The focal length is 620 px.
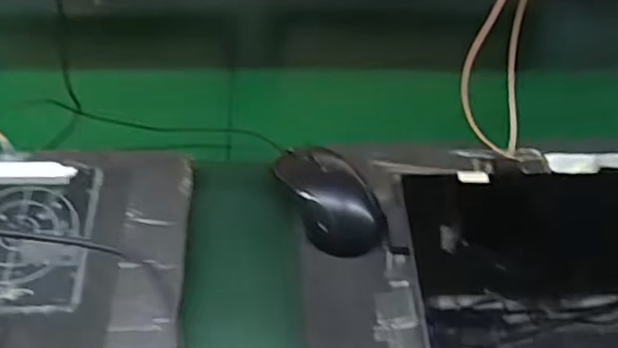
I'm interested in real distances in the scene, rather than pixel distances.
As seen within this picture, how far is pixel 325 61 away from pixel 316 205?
320 millimetres

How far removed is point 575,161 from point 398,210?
0.575ft

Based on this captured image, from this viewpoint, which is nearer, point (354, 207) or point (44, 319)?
point (44, 319)

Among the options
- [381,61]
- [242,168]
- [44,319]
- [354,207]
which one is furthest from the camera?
[381,61]

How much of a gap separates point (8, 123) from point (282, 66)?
33.3cm

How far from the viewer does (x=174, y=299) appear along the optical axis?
1.497 ft

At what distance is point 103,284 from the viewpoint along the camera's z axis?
453 millimetres

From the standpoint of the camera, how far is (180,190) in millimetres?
516

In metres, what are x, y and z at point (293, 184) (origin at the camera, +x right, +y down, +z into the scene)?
(-0.014, 0.010, 0.508)

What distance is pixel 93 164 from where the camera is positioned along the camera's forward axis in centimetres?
52.4

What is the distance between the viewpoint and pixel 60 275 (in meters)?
0.454

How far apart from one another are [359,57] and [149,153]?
30.9 centimetres

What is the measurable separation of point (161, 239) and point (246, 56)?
0.382 metres

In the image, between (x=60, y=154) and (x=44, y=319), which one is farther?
(x=60, y=154)

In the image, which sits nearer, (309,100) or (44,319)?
(44,319)

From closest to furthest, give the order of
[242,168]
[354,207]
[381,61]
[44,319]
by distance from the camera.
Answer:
[44,319] < [354,207] < [242,168] < [381,61]

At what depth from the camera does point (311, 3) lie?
30.00 inches

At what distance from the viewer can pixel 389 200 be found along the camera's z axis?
1.710 feet

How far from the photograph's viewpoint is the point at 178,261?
1.555 feet

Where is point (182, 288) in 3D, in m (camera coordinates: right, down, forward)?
(-0.098, 0.088, 0.464)

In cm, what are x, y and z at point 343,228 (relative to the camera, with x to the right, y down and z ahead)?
(2.6, 4.4, 48.5)

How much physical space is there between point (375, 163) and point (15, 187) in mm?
303

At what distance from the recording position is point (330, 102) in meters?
0.777
